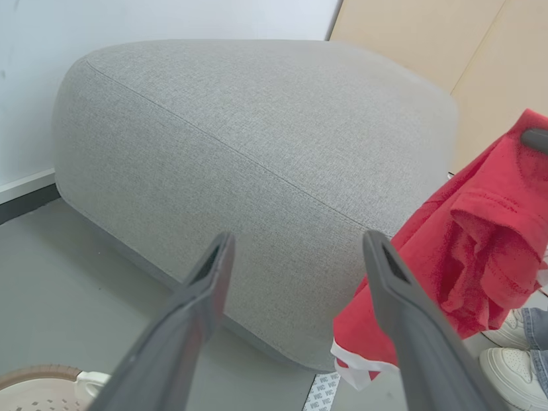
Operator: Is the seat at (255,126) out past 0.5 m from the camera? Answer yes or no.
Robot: no
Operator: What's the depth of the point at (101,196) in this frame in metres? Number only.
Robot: 0.463
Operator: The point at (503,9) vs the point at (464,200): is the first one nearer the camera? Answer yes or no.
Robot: no
